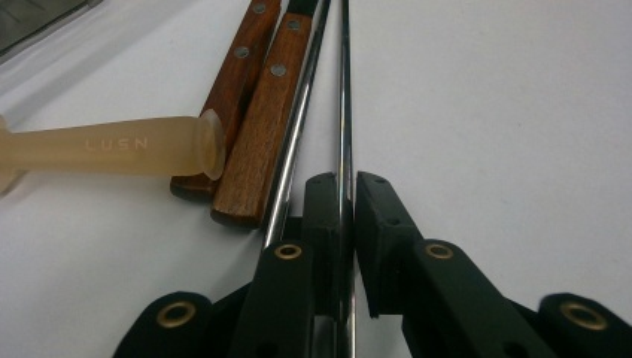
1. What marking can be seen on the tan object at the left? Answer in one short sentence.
It has the letters "LUSN" on it.
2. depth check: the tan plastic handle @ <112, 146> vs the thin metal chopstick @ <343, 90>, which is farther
The thin metal chopstick sits farther back.
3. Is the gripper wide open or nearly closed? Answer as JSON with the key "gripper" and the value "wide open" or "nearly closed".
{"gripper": "nearly closed"}
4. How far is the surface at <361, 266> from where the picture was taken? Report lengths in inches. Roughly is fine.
The surface at <361, 266> sits about 3 inches away.
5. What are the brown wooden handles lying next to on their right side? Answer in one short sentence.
They are next to a thin, shiny metal rod.
